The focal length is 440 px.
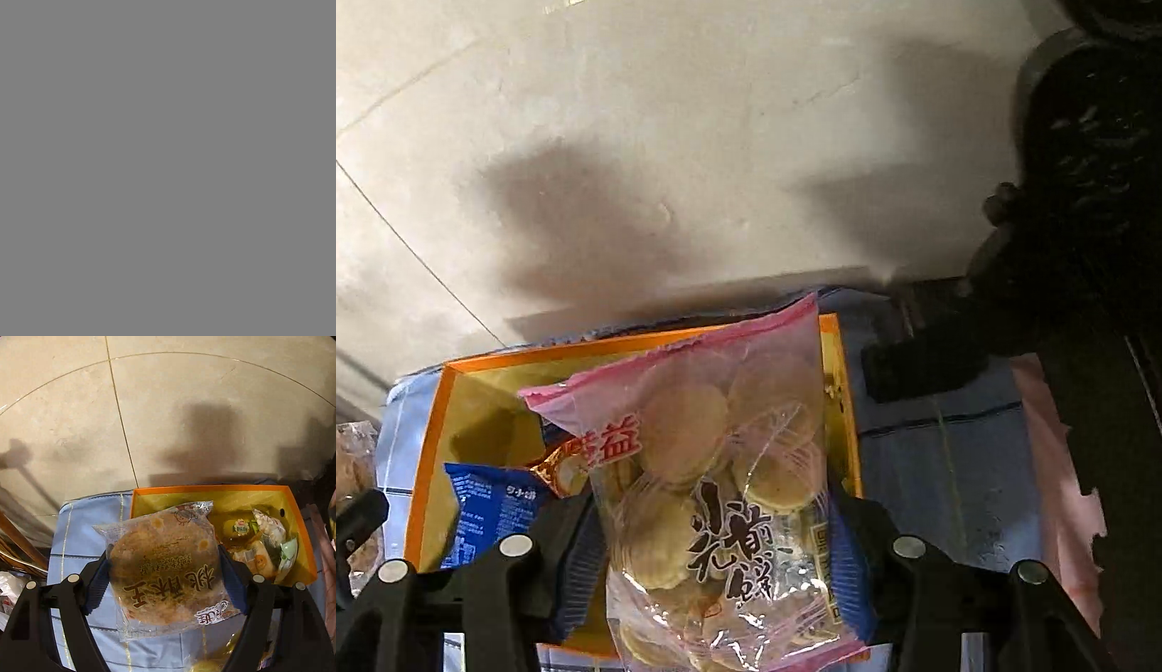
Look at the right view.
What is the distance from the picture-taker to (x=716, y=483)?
0.097 meters

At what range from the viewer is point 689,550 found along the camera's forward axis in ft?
0.304

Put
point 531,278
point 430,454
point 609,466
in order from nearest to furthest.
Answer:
1. point 609,466
2. point 430,454
3. point 531,278

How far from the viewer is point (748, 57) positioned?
0.203 metres

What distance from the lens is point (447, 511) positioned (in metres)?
0.273

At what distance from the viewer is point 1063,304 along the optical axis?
0.267m

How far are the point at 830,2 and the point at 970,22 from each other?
0.085 meters

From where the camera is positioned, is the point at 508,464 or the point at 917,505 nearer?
the point at 917,505

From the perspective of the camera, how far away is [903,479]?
0.323 m

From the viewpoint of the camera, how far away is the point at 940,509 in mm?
303

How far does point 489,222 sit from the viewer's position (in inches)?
10.99

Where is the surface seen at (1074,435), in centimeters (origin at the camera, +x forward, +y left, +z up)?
(25.9, -25.0, -7.3)

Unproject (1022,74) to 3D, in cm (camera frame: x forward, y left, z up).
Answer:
(14.1, -12.5, 11.7)

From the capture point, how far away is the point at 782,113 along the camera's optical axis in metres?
0.236

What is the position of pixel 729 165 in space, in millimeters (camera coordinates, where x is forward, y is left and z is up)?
(266, 12, 109)

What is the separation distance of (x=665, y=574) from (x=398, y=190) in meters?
0.324

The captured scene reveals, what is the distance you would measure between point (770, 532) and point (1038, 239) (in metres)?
0.231

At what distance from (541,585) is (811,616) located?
0.065 metres

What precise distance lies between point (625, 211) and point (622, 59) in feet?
0.383

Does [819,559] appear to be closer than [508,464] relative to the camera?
Yes

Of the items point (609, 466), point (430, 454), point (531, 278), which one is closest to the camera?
point (609, 466)

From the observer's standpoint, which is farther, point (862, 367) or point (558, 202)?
point (862, 367)

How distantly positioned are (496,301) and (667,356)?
0.336m
